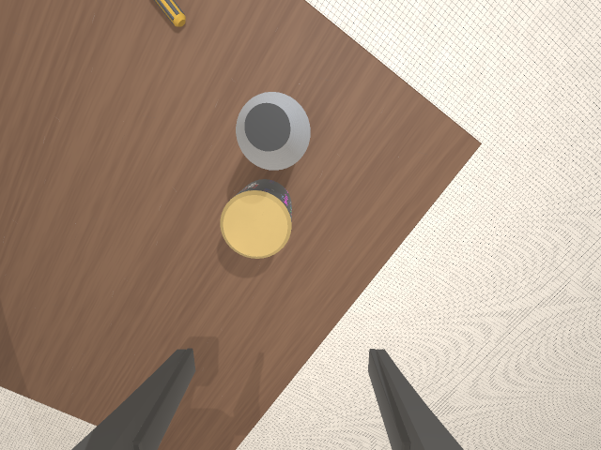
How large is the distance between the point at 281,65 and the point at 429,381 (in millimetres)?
1894

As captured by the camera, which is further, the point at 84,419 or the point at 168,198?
the point at 84,419

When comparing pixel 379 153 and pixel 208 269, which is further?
pixel 208 269

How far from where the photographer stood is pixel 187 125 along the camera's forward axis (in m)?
0.351

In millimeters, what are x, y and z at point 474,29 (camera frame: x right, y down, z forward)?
(723, -812, 1123)

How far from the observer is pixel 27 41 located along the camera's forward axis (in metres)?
0.321

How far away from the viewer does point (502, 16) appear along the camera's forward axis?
1.113 m

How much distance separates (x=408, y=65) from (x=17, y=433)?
2961 millimetres

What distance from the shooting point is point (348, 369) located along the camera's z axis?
5.191 ft

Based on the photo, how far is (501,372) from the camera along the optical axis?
162.2cm

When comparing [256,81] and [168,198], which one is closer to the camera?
[256,81]

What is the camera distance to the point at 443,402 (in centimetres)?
167.3

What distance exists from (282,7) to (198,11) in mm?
98

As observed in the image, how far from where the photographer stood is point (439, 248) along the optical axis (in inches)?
54.67

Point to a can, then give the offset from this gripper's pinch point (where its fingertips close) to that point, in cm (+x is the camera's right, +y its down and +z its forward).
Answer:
(257,219), offset (-3.6, -5.7, 17.2)

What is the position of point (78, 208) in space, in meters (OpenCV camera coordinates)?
(-0.309, -0.023, 0.377)

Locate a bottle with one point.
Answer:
(272, 130)

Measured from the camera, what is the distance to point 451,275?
4.699 ft

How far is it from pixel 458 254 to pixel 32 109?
62.88 inches
